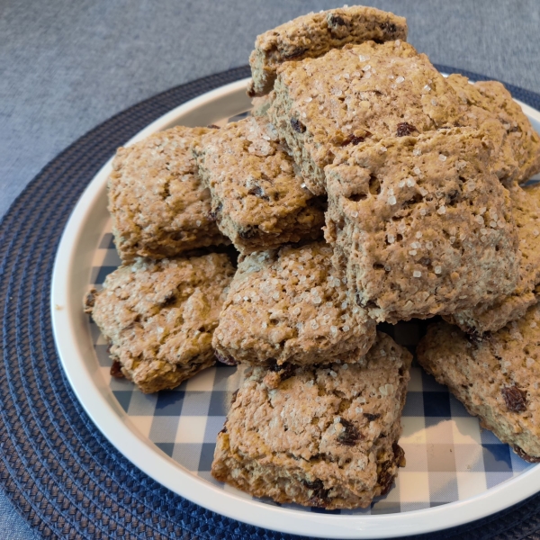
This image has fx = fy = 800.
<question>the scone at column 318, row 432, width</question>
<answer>7.2 cm</answer>
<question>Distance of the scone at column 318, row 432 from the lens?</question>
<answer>27.6 cm</answer>
